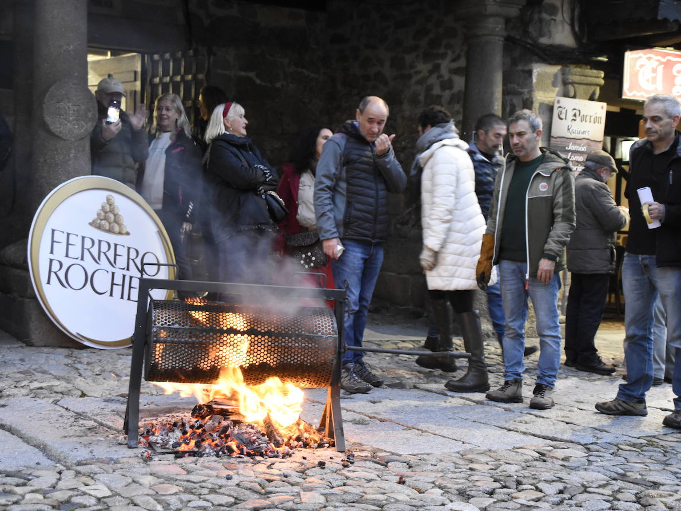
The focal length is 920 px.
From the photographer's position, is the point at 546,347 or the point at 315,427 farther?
the point at 546,347

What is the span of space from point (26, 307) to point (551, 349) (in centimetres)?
367

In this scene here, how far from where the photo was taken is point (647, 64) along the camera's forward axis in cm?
974

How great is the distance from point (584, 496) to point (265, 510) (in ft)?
4.43

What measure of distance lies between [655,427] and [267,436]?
7.71ft

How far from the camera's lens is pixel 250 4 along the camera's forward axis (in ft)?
33.8

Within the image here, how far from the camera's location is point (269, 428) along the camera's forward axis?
4416 millimetres

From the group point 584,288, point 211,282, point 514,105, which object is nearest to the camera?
point 211,282

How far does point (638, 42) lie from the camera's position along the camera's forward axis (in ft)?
31.8

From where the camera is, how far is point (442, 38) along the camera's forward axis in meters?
9.72

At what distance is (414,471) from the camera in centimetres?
408

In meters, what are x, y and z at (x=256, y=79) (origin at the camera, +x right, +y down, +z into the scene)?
(-0.94, -1.96, 10.32)

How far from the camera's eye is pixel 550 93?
30.6 ft

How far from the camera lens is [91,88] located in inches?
484

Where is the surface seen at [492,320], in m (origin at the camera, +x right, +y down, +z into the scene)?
(1.17, 0.50, 7.13)

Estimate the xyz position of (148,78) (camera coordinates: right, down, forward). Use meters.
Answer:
(-2.10, -1.94, 10.07)

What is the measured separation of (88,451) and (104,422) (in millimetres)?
602

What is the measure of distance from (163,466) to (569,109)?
6582 mm

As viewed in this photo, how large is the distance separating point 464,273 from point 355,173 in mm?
967

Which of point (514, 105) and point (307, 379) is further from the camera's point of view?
point (514, 105)

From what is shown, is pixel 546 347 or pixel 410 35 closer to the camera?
pixel 546 347

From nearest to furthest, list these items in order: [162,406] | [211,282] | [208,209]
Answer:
[211,282] → [162,406] → [208,209]

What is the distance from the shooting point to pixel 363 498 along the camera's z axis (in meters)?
3.59
